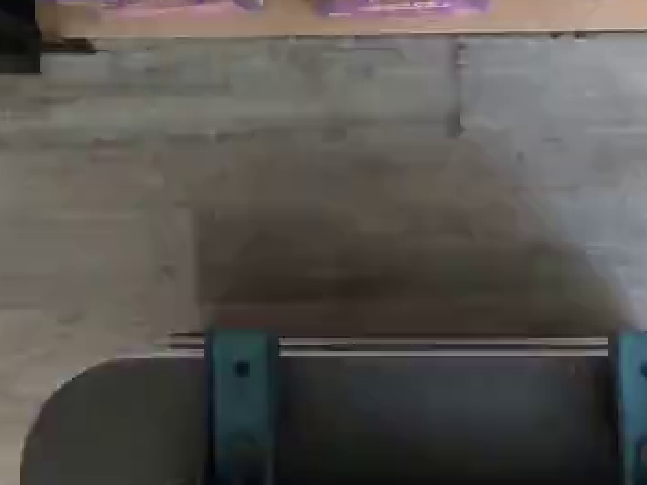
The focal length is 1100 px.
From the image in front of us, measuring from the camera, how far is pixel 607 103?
100.0 centimetres

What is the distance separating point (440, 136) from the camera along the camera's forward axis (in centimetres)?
101.3

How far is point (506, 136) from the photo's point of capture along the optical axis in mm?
1009

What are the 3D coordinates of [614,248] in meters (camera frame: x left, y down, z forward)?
(-0.267, 0.006, 1.007)

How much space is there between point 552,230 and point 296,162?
0.801ft

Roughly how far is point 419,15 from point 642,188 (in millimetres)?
264

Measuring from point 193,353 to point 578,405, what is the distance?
23.9 centimetres

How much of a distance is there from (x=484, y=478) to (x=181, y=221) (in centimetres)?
44.9

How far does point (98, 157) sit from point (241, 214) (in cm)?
14.4

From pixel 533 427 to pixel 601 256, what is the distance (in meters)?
0.36

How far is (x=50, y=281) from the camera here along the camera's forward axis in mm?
1050

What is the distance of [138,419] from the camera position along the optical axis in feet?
2.27

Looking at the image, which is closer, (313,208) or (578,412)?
(578,412)

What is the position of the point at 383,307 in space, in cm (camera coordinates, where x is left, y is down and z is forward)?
(-5.5, 6.0, 102.6)

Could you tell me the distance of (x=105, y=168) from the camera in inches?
40.94

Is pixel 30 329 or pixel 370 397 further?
pixel 30 329

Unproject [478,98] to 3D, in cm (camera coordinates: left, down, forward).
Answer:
(-14.3, -13.3, 100.9)

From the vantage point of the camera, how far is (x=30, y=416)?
1059 millimetres

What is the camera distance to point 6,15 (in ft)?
2.96

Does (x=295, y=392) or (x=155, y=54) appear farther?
(x=155, y=54)

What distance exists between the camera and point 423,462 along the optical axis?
0.69 metres
